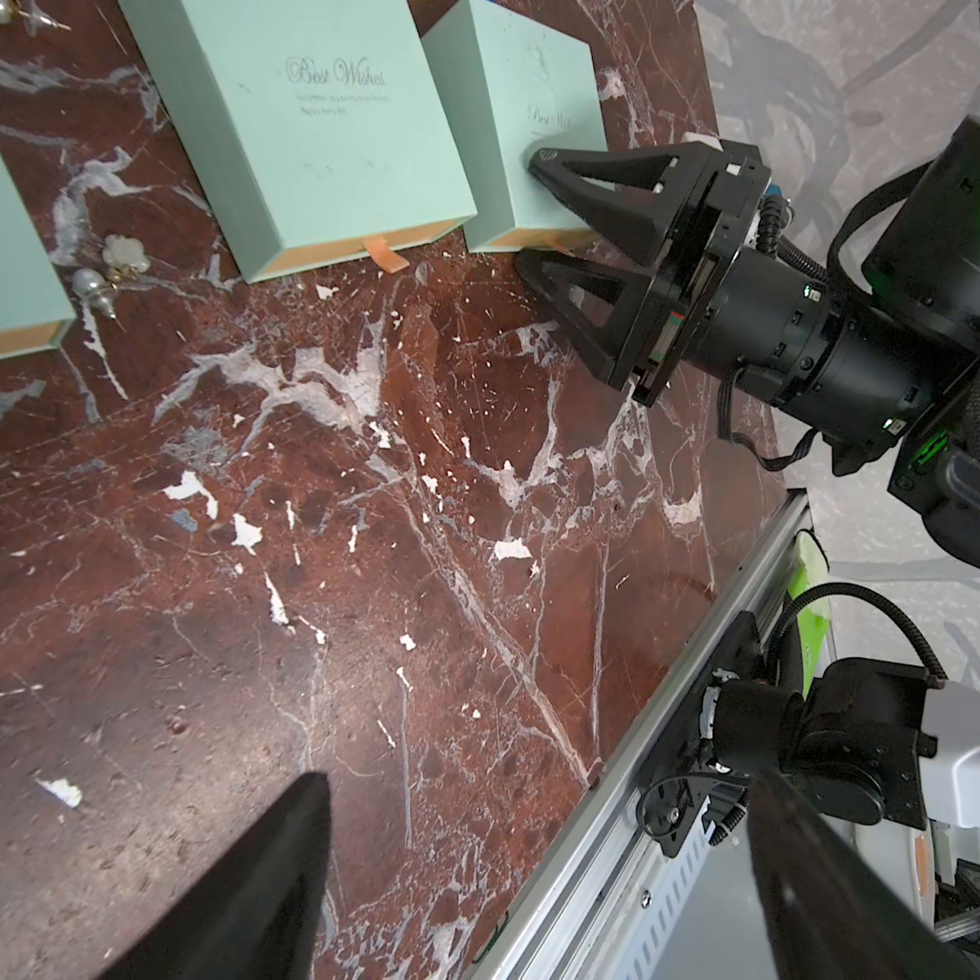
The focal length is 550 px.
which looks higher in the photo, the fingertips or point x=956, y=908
the fingertips
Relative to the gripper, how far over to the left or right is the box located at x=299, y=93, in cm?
left 7.8
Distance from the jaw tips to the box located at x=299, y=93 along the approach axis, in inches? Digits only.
6.0
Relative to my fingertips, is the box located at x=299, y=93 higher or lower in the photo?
higher
